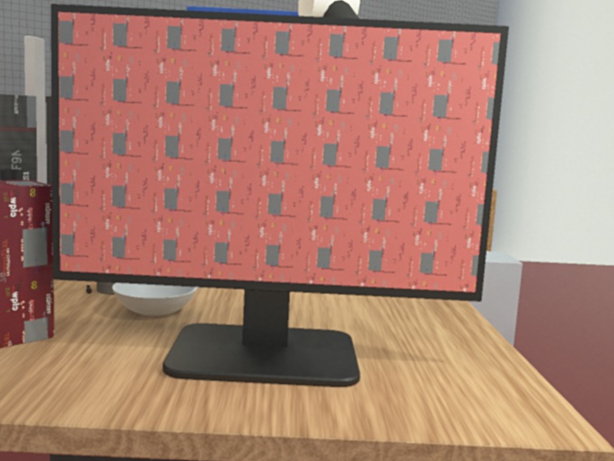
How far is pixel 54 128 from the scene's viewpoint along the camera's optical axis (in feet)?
2.396

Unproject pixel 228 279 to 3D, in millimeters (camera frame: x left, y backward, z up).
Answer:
(92, -762, -58)

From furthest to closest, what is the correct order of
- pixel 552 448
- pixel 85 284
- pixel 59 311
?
pixel 85 284
pixel 59 311
pixel 552 448

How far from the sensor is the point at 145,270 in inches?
29.87

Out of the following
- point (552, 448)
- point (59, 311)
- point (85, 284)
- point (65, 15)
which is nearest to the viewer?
point (552, 448)

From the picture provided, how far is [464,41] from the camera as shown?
720 millimetres

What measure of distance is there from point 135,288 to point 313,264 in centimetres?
33.8

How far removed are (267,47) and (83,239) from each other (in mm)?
305

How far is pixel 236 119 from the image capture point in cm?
73.1

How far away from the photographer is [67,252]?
75.4 centimetres

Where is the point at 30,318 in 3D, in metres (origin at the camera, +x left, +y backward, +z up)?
(0.332, -0.776, -0.106)

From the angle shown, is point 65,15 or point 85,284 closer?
point 65,15

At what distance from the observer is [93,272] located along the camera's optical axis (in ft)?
2.489

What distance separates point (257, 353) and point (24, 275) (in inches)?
11.43

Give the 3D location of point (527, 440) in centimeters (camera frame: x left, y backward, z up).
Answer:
(-20.3, -60.8, -19.4)

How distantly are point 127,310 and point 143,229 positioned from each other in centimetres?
22.3

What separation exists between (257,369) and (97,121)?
1.084ft

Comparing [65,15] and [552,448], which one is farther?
[65,15]

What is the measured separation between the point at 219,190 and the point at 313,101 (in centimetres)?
14.7

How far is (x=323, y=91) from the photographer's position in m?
0.727

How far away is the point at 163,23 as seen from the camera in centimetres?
71.3

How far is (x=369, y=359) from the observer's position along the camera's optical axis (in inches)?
31.22
